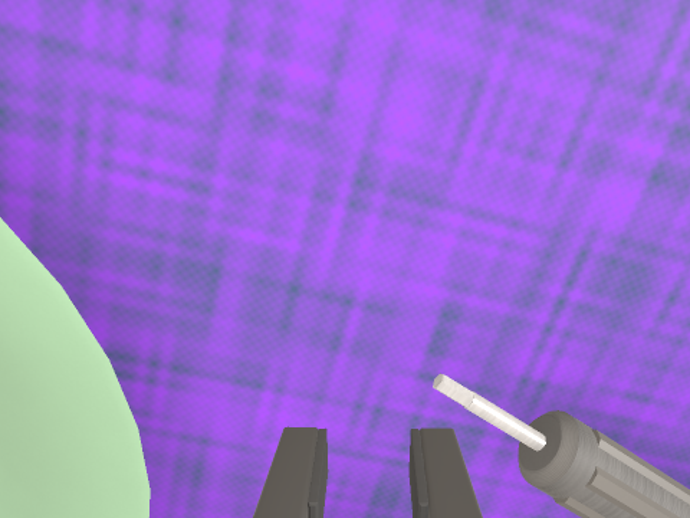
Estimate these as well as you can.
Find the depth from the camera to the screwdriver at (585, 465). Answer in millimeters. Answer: 129 millimeters
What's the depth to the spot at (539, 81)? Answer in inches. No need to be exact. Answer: 4 inches
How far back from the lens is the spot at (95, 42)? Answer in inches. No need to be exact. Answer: 4 inches
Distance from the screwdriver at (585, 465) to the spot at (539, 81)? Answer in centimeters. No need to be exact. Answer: 9 centimeters
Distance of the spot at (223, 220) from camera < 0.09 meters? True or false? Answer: false
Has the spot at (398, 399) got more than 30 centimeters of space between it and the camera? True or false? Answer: false
